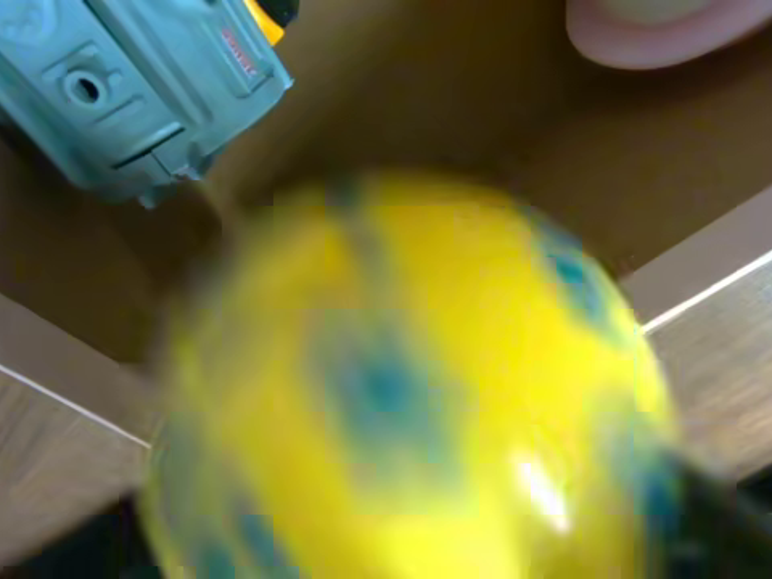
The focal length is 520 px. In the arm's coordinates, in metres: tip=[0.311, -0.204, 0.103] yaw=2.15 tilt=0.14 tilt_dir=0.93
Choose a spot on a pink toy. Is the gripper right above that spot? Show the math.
Pink toy: at (637, 34)
Spot straight below the gripper: (413, 213)
Offset right in the picture ≈ 0.052 m
Offset up in the picture ≈ 0.064 m
Picture right, in the arm's axes = (cos(yaw), sin(yaw)) = (cos(2.15), sin(2.15)) = (-0.547, 0.837)
Picture up, in the arm's axes = (-sin(yaw), cos(yaw)) = (-0.837, -0.547)
Move = offset right * picture right + offset up * picture up = 0.052 * (-0.547, 0.837) + 0.064 * (-0.837, -0.547) = (-0.082, 0.009) m
Target = tip + move = (0.311, -0.204) + (-0.082, 0.009) = (0.229, -0.195) m
Distance to move = sqrt((-0.082)^2 + 0.009^2) = 0.082 m
Lined up (within 0.02 m)? 0.082 >= 0.02, so no
